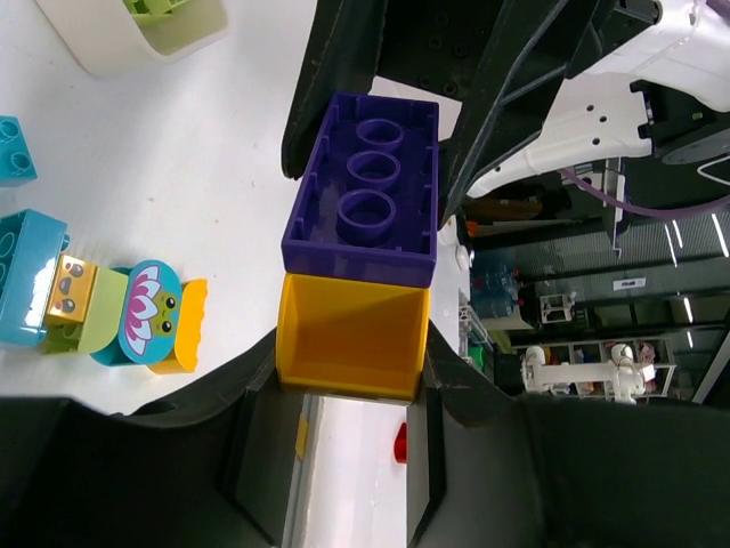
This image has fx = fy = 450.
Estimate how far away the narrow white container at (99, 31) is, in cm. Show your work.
Actual size ~ 9.3 cm
Opposite edges: (63, 38), (218, 38)
Size in pixels = 218 - 63 = 155 px
Depth = focal length * actual size / size in pixels = 450 * 9.3 / 155 = 27.0 cm
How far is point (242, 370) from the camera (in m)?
0.097
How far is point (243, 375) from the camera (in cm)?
9.4
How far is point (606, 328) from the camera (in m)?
4.887
